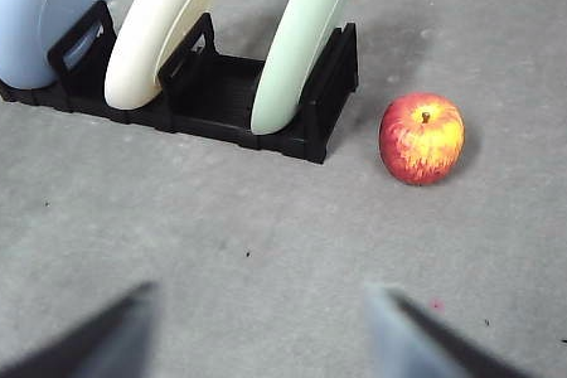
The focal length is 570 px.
<question>Does the apple at [421, 135] lie on the left-hand or right-hand side of the gripper?</question>
<answer>right</answer>
<question>Would moving the gripper 8 inches in its pointing direction leave it still before the apple at [421, 135]? (Y/N)</question>
<answer>Y</answer>
